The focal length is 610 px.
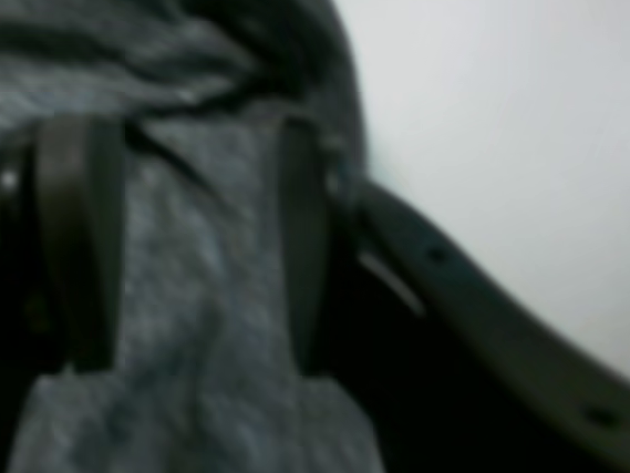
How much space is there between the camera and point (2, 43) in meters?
0.133

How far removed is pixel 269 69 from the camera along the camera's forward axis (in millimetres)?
149

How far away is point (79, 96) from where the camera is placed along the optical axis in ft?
0.448

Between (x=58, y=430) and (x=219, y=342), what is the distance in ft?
0.133

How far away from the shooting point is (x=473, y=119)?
0.179 m

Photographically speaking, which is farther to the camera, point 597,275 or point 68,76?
point 597,275

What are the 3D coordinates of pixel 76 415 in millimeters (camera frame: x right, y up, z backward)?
(-53, -40, -129)

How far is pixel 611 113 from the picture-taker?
0.189 meters

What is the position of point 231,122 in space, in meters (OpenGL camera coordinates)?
(-0.021, 0.028, -0.147)

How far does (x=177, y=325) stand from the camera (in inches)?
5.40

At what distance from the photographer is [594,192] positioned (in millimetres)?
184

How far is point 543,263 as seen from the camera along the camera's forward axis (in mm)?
177

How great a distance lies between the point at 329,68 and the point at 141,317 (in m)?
0.075

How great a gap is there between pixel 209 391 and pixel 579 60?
0.462ft

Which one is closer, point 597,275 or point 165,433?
point 165,433

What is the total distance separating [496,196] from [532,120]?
0.083 feet

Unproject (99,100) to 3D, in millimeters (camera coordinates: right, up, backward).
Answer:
(-52, 33, -138)

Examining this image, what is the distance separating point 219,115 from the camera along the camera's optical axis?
0.482 feet

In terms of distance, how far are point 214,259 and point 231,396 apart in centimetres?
3.1
